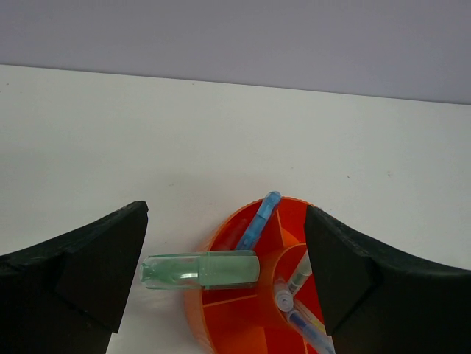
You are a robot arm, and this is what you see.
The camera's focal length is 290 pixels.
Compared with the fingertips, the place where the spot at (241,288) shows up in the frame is lower.
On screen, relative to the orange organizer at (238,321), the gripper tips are higher.
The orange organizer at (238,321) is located 171 mm from the end effector's fingertips.
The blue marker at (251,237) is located 90 mm from the end effector's fingertips.
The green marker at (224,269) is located 69 mm from the end effector's fingertips.
